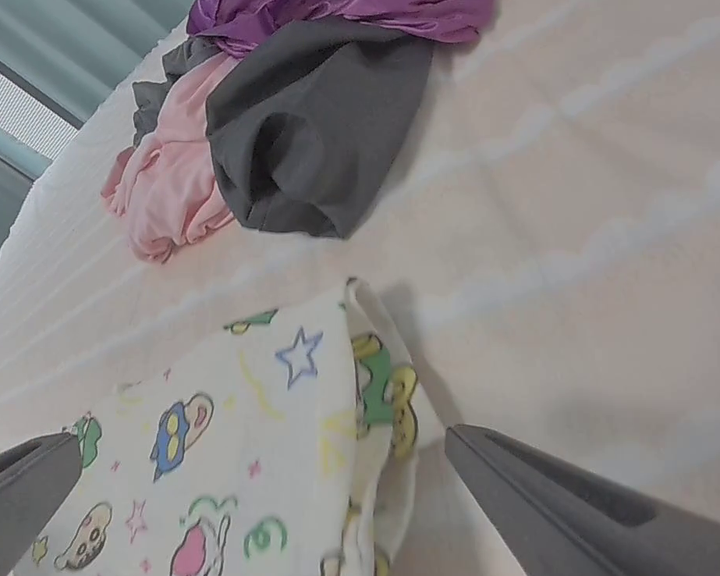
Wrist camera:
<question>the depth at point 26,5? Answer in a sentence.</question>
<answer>That's 94.8 centimetres.</answer>
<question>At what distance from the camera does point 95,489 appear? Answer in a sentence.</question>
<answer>Its depth is about 20.3 centimetres.</answer>
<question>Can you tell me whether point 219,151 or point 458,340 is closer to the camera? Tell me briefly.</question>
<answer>Going with point 458,340.</answer>
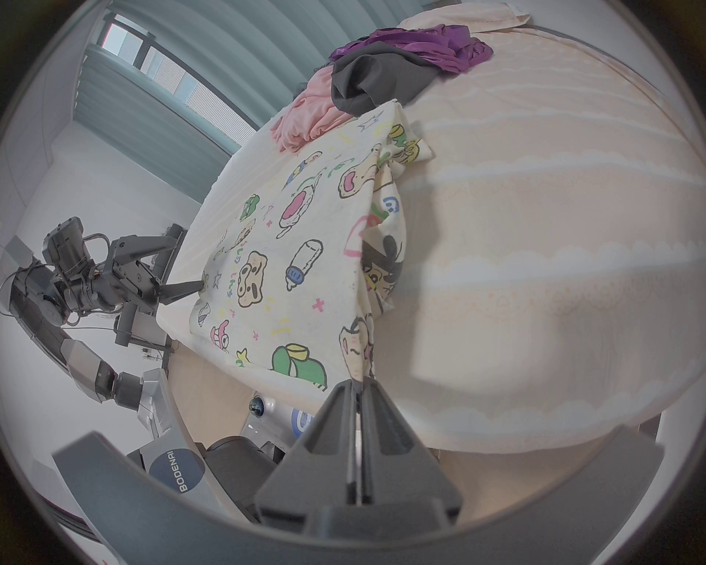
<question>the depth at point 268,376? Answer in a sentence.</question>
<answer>That's 15.0 centimetres.</answer>
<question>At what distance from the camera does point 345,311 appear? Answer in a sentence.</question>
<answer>Its depth is about 8.6 centimetres.</answer>
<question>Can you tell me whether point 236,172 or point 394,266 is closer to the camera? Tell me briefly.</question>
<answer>Going with point 394,266.</answer>
